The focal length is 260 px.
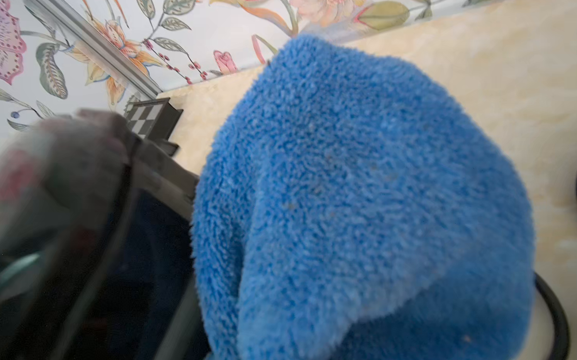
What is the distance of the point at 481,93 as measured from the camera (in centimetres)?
26.8

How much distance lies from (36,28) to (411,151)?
751 millimetres

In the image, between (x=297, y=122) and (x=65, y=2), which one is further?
(x=65, y=2)

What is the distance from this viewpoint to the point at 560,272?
0.611ft

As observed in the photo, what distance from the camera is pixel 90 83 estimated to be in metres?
0.58

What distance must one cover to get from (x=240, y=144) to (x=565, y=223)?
24.9 cm

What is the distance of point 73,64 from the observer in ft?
1.82

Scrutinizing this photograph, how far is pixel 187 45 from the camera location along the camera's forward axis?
0.52 m

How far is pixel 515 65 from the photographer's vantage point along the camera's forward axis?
0.27 meters

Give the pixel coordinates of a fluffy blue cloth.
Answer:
(370, 205)

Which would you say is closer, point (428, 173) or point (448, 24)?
point (428, 173)

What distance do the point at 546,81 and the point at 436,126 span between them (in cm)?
27.4

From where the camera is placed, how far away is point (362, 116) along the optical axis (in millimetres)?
62

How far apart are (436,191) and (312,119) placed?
3.1 cm

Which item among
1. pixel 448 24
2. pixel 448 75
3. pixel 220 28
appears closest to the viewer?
pixel 448 75

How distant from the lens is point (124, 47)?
576 mm

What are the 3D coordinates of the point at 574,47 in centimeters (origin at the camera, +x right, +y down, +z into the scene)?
(25.2, -10.8, 24.9)

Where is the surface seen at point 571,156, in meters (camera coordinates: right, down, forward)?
(0.215, -0.016, 0.213)
